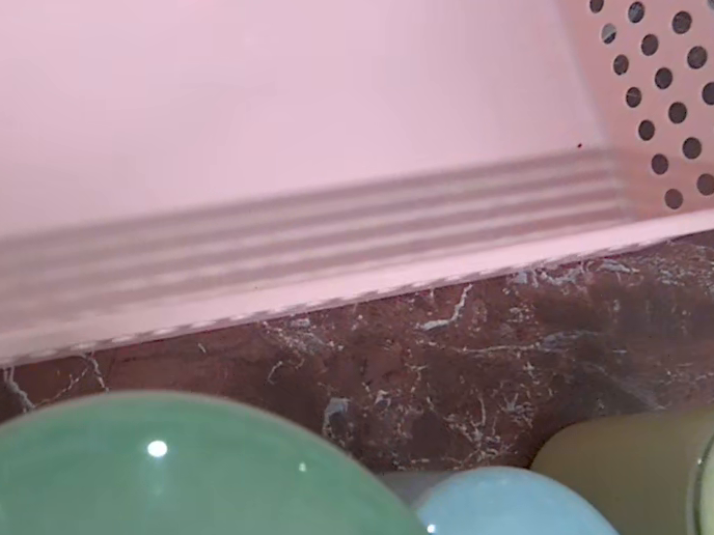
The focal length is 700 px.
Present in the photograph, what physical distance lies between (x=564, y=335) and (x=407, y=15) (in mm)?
150

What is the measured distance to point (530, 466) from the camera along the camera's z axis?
1.029ft

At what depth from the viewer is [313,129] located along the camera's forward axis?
31.2 centimetres

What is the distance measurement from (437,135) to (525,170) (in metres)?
0.042

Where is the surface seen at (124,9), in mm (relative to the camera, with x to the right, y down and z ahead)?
(-101, -107, 289)

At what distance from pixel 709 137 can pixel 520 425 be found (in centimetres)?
13.0

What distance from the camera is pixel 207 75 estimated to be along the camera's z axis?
11.70 inches

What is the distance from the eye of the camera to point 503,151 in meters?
0.347

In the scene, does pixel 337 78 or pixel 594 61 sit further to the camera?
pixel 594 61

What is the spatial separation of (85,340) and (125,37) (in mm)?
161

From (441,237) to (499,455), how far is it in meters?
0.085

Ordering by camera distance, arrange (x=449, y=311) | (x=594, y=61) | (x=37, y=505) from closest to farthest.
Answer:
(x=37, y=505) → (x=449, y=311) → (x=594, y=61)

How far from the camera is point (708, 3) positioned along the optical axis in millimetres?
320

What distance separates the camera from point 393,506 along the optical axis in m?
0.082

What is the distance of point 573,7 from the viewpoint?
371 mm

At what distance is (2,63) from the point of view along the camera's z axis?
260 mm

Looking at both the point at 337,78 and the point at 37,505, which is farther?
the point at 337,78

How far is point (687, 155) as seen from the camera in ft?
1.112

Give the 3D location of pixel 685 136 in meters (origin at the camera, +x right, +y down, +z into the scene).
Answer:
(0.125, -0.051, 0.336)

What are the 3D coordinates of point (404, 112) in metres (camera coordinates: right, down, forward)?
(0.017, -0.066, 0.332)

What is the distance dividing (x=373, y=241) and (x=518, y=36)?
0.128 m

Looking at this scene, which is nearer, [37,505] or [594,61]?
[37,505]

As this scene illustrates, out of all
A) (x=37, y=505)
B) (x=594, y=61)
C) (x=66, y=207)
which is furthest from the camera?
(x=594, y=61)
